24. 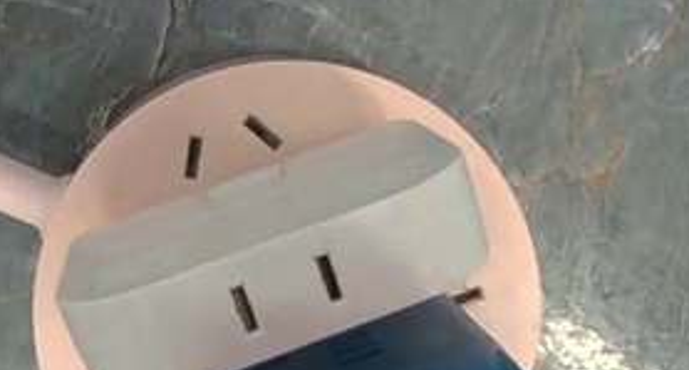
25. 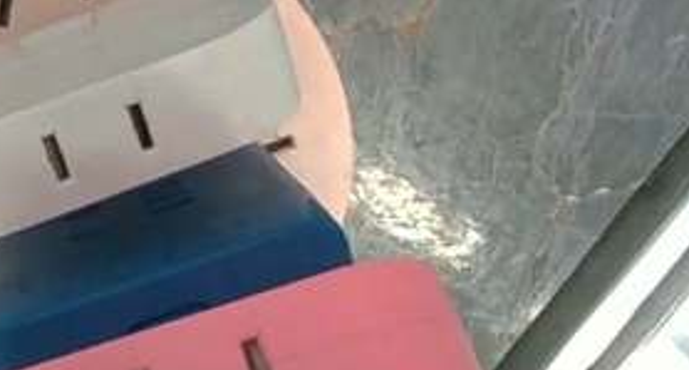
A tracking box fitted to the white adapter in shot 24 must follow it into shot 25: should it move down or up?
Up.
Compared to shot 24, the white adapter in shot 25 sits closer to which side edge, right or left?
Left.
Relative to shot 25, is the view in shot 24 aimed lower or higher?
Higher.
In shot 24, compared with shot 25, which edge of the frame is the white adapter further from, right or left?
Left.
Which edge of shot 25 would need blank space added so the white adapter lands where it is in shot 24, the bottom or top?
Top.
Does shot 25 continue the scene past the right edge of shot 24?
Yes.
